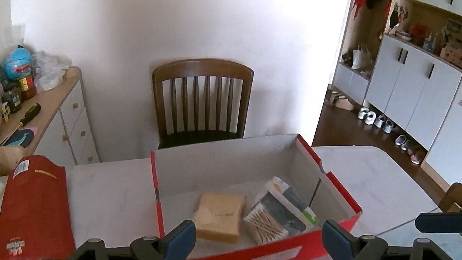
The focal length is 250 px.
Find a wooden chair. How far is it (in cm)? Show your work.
Location: (201, 100)
Endpoints: (154, 106), (250, 95)
Apparent span = sqrt((250 - 154)^2 + (106 - 95)^2) = 97 px
Real span: about 44.2 cm
Depth = focal length * real span / apparent span = 250 * 44.2 / 97 = 113.9 cm
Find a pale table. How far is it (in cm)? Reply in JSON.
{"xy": [106, 195], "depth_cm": 43.2}
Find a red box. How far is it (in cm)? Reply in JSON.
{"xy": [269, 258], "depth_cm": 31.9}
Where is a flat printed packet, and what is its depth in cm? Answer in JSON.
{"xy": [289, 206], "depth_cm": 40.4}
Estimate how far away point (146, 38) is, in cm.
89.6
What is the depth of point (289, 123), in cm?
147.7
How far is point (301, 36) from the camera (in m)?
1.132
